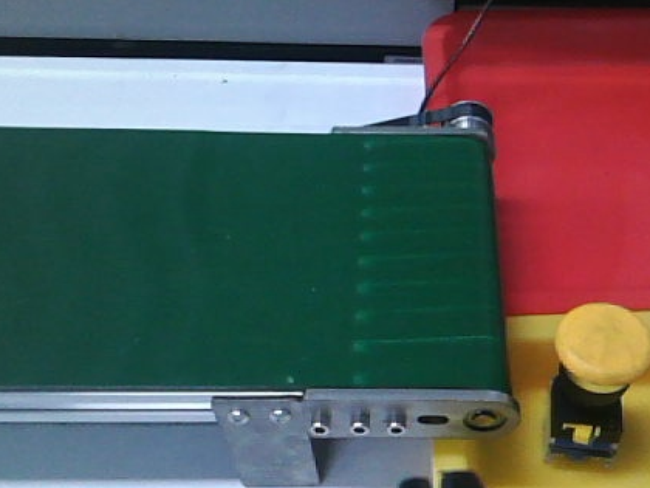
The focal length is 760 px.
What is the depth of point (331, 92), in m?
0.509
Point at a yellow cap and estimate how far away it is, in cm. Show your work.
Position in the image: (604, 346)
Edges: (576, 308), (630, 381)
Size in pixels = √((630 − 576)² + (381 − 308)²) = 91 px
True size ≈ 3.6 cm
Depth = focal length × true size ÷ size in pixels = 760 × 3.6 ÷ 91 = 30.1 cm
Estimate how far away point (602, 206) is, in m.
0.443
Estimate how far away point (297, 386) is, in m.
0.282
